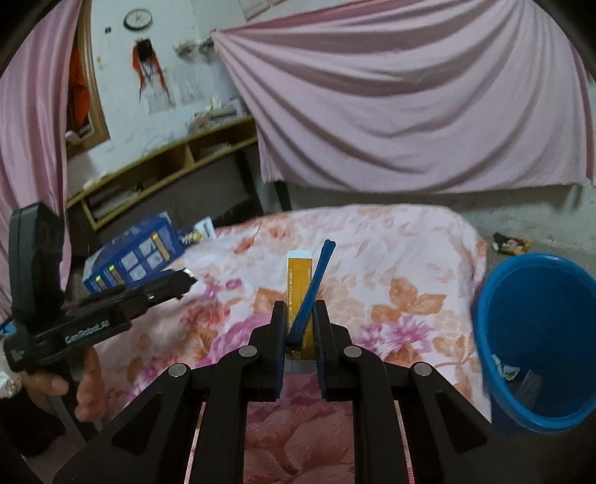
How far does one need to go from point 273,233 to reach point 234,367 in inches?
11.82

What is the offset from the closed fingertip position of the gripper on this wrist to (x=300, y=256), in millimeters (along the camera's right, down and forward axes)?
(2, -32, 4)

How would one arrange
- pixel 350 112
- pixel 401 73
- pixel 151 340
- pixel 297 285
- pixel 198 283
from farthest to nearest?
pixel 350 112, pixel 401 73, pixel 198 283, pixel 151 340, pixel 297 285

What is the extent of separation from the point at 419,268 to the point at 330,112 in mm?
957

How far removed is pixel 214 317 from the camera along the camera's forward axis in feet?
0.69

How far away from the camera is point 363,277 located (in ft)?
0.74

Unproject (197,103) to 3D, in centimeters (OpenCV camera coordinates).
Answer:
(-61.7, -91.8, 114.2)

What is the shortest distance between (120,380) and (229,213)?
1.39 m

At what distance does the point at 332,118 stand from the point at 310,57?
1.102 ft

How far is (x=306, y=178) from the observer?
1161 millimetres

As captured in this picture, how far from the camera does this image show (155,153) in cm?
73.1

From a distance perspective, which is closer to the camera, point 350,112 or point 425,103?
point 425,103

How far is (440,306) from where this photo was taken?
0.16 m

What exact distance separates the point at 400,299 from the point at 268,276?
150 millimetres

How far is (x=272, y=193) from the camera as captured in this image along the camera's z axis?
1.54m

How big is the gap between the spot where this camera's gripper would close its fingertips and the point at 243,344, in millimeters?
82

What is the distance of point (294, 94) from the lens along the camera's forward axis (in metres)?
0.93

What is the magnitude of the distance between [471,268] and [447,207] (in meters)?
0.92

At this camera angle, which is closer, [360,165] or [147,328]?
[147,328]

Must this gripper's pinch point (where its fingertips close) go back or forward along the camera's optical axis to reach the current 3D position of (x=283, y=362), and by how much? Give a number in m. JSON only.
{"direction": "back", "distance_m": 0.051}

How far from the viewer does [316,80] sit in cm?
85.3

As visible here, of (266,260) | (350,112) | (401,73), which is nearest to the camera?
(266,260)

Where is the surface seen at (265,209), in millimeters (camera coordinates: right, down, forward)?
(-224, -289, 1664)

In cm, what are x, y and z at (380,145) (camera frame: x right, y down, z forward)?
(37.1, -44.7, 88.0)

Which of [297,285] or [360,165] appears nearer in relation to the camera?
[297,285]

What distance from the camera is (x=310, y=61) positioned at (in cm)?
80.2

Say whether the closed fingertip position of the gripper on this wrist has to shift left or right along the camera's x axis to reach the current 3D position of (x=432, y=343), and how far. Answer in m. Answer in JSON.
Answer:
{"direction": "right", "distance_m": 0.100}
